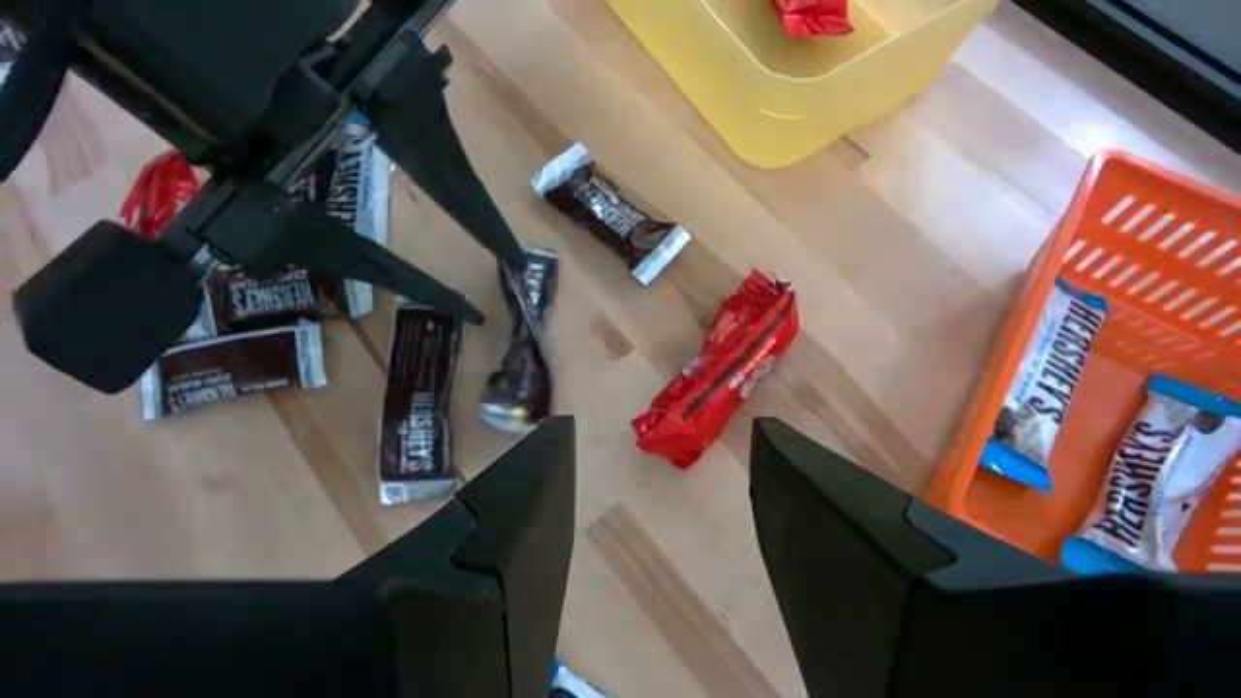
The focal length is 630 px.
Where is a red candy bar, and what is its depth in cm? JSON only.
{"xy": [751, 336], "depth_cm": 23.4}
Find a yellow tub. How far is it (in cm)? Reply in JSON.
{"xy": [782, 90], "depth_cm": 23.2}
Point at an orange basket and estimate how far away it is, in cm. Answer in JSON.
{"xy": [1145, 243], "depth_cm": 23.6}
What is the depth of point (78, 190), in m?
0.300
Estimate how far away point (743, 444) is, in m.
0.246
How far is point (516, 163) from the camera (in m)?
0.296
